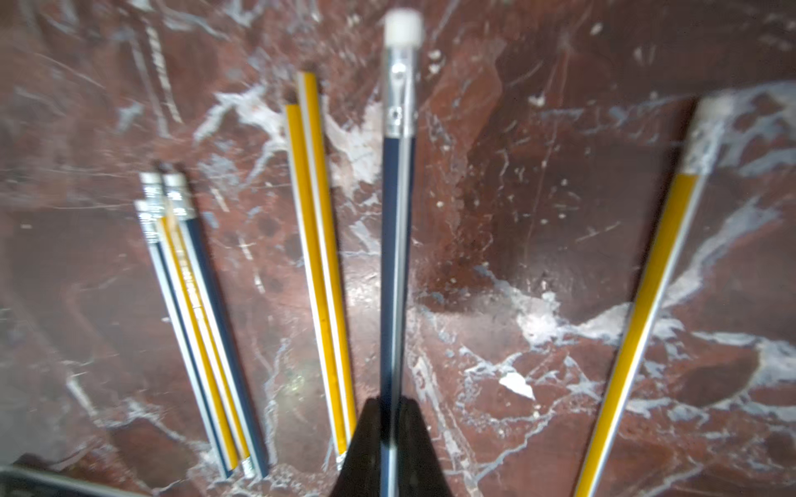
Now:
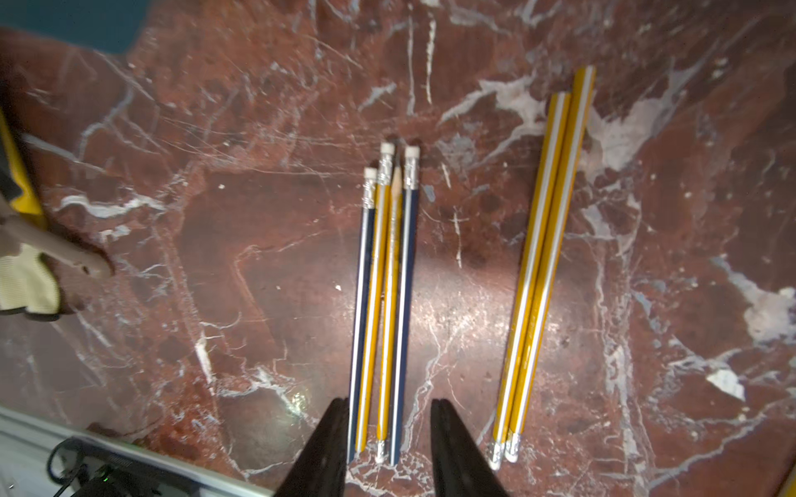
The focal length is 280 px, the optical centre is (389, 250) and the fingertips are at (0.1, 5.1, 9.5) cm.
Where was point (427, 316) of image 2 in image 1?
[251, 341]
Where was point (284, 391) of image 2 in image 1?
[158, 418]
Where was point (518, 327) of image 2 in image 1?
[322, 347]
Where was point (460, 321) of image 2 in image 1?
[280, 344]
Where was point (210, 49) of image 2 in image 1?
out of view
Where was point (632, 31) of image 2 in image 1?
[342, 25]
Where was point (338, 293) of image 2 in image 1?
[168, 324]
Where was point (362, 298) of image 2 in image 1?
[181, 330]
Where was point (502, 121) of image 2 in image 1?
[251, 137]
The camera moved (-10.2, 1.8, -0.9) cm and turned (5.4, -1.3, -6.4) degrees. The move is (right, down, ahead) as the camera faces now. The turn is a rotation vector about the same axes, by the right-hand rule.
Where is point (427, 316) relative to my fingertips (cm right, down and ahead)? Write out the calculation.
Same point in image 1: (251, 341)
Lens distortion: small
With the camera's turn undone = (251, 341) rotated by (-5.4, 1.3, 6.4) degrees = (243, 354)
Parallax in x = 243 - 427 = -184 px
Pixels from centre = 243 - 389 = -146 px
Depth = (focal length * move right - pixels from centre * move ahead) / parallax = (280 * (-10.2) - (-146) * (-0.9)) / (-184) = (-2856 - 131.4) / (-184) = -2987.4 / (-184) = 16.2 cm
Right of the camera: about 2.2 cm
Down from the camera: about 3.6 cm
Offset = (right, down, depth) - fingertips = (2.2, 3.6, 16.2) - (0.1, 5.1, 9.5) = (2.1, -1.5, 6.7) cm
Would the fingertips close on that exact spot? no
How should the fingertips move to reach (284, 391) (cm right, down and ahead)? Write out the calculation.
Same point in image 1: (158, 418)
Lens distortion: small
With the camera's turn undone = (158, 418) rotated by (-5.4, 1.3, 6.4) degrees = (136, 424)
Parallax in x = 136 - 284 = -148 px
Pixels from centre = 136 - 389 = -253 px
Depth = (focal length * move right - pixels from centre * move ahead) / parallax = (280 * (-10.2) - (-253) * (-0.9)) / (-148) = (-2856 - 227.7) / (-148) = -3083.7 / (-148) = 20.8 cm
Right of the camera: about -7.8 cm
Down from the camera: about 9.8 cm
Offset = (right, down, depth) - fingertips = (-7.8, 9.8, 20.8) - (0.1, 5.1, 9.5) = (-7.9, 4.7, 11.3) cm
Would the fingertips close on that exact spot? no
